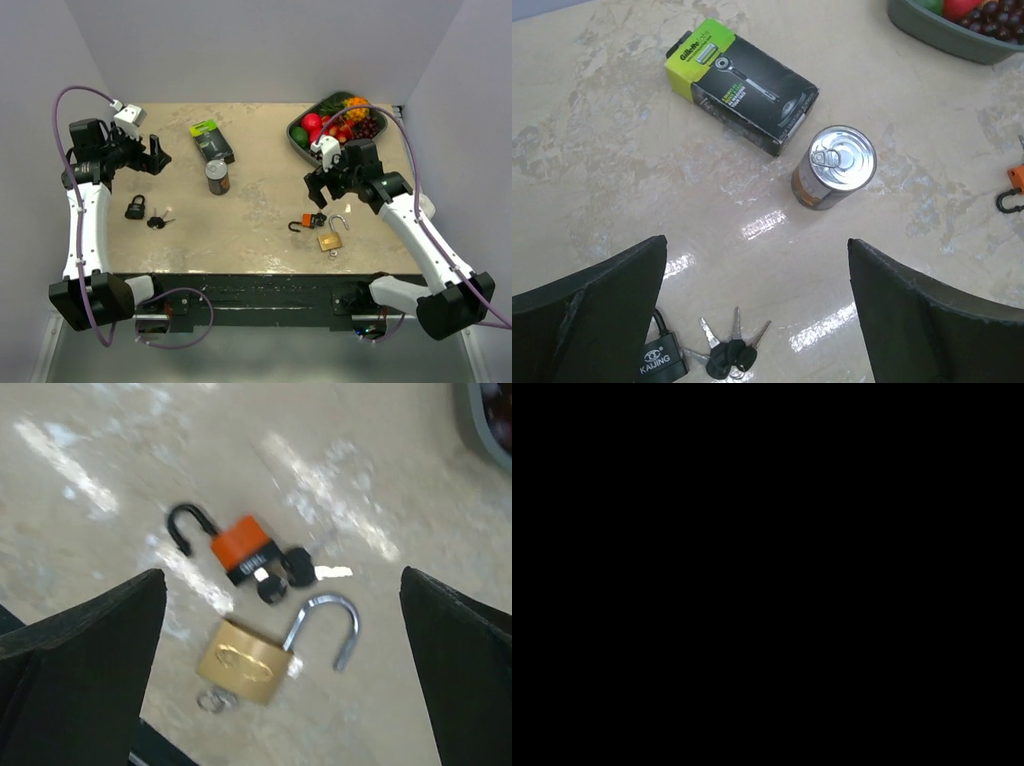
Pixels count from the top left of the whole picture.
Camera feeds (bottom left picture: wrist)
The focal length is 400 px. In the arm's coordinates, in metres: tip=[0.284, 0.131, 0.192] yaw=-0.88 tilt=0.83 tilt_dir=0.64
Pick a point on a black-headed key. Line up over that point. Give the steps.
Black-headed key: at (298, 569)
Where the gripper would land: (272, 539)
Offset right in the picture ≈ 0.021 m
Offset up in the picture ≈ -0.024 m
Picture right, in the arm's axes = (cos(yaw), sin(yaw)) = (cos(-0.88), sin(-0.88)) = (0.637, -0.771)
Picture up, in the arm's axes = (-sin(yaw), cos(yaw)) = (0.771, 0.637)
Move = offset right × picture right + offset up × picture up = 0.021 × (0.637, -0.771) + (-0.024) × (0.771, 0.637) = (-0.005, -0.031) m
Target = tip + move = (0.284, 0.131) + (-0.005, -0.031) = (0.279, 0.100) m
Length of the move = √((-0.005)² + (-0.031)²) = 0.031 m
Lined up before moving (within 0.02 m)? 0.031 ≥ 0.02, so no
